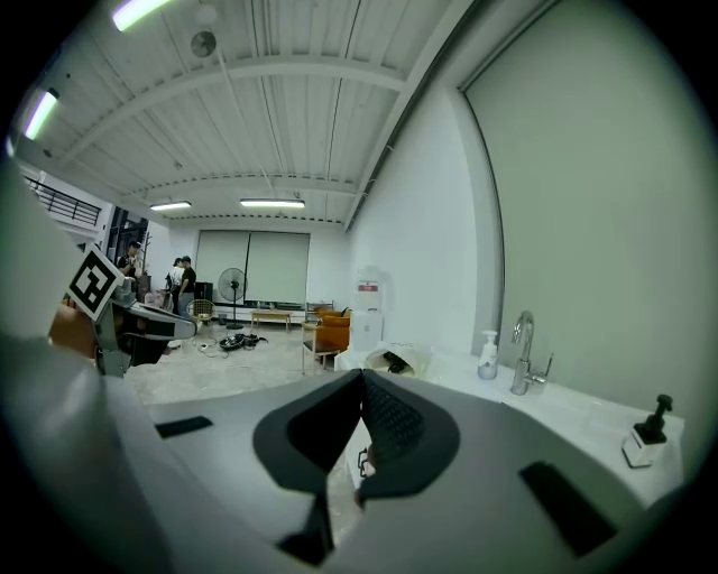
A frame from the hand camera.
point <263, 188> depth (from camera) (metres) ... 2.501
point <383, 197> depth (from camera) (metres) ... 1.974
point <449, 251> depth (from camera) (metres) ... 0.819
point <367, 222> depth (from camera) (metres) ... 2.683
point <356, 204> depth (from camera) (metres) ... 3.135
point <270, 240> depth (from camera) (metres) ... 4.301
